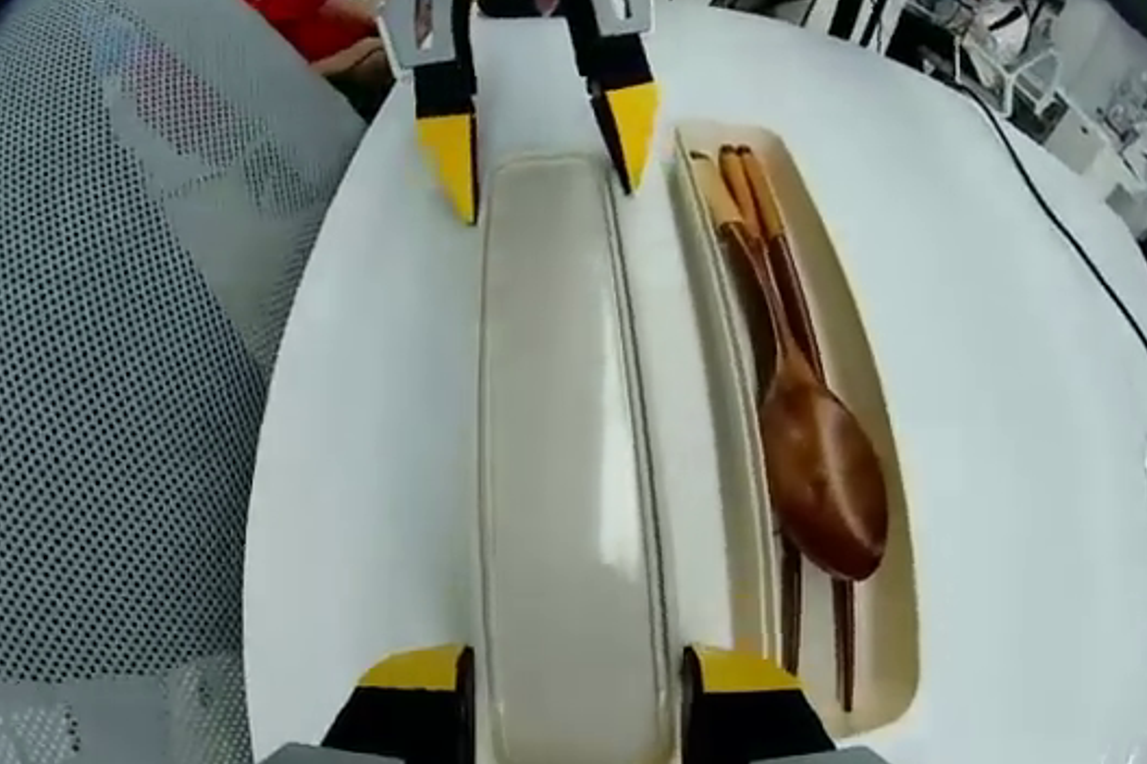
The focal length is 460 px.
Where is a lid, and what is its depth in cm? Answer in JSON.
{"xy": [577, 482], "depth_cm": 13.4}
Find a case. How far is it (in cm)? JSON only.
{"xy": [893, 482], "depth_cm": 11.3}
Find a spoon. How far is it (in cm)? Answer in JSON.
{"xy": [821, 460], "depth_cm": 11.3}
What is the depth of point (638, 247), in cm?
16.5
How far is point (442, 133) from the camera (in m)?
0.136
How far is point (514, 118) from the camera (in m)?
0.197
